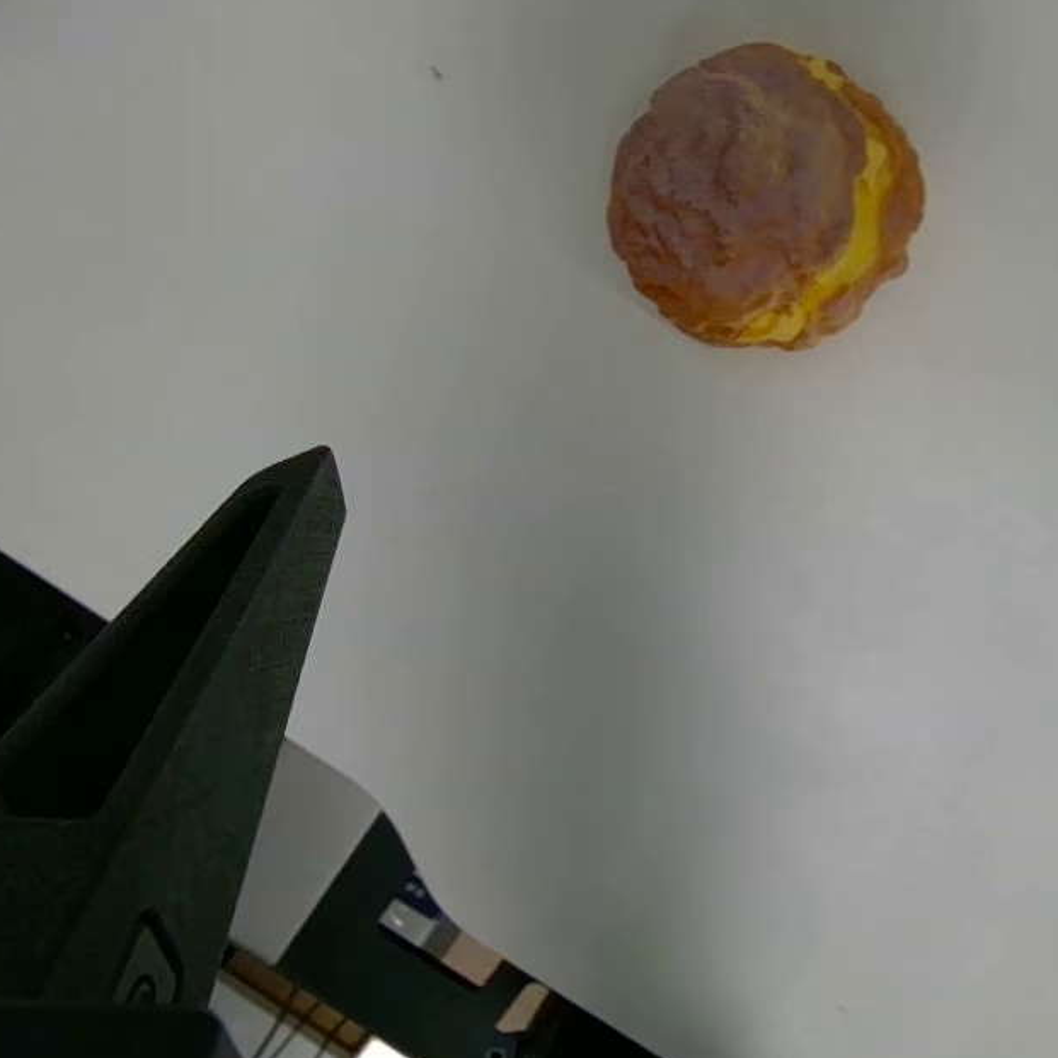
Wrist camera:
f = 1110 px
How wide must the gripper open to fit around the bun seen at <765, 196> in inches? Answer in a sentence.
In reality, the bun seen at <765, 196> is 2.8 inches wide.
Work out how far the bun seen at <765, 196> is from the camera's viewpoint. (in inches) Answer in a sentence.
Seen from the camera, the bun seen at <765, 196> lies at a depth of 9.9 inches.
